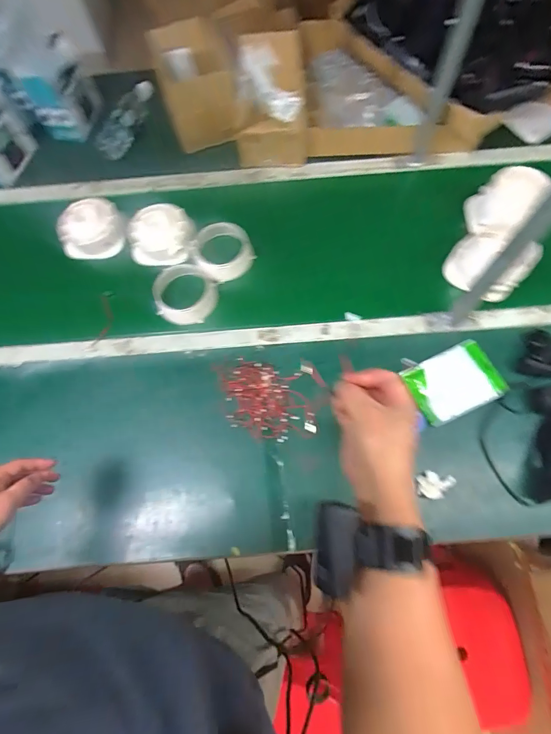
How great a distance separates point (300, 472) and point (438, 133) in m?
0.859

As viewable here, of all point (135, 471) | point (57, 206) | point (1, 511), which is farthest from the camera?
point (57, 206)

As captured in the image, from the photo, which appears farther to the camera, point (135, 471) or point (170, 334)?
point (170, 334)

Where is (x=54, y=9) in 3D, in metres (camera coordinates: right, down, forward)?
(-0.424, -0.686, 0.707)

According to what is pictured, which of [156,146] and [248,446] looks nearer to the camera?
[248,446]

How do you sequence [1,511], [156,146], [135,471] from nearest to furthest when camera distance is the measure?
[1,511]
[135,471]
[156,146]

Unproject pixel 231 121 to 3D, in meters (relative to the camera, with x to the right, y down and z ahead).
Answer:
(-0.105, -0.591, 0.887)

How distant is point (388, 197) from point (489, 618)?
1047 mm

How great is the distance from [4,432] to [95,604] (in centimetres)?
46.5

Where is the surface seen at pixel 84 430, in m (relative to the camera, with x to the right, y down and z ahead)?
(-0.373, 0.125, 0.718)

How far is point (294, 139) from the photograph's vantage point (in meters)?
0.881

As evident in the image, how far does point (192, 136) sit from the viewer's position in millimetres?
937

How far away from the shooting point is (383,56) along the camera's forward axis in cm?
94.3

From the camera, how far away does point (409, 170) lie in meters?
0.939

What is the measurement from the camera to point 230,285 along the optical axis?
0.941 metres

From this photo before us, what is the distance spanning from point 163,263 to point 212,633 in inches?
28.28

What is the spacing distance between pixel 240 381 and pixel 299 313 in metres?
0.319

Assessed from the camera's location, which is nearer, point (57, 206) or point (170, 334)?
point (170, 334)

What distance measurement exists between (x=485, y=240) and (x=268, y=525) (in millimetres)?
749

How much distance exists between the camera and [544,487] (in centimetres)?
64.3

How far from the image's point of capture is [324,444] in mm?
705

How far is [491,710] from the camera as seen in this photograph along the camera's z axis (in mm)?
806

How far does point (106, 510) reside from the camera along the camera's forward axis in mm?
685
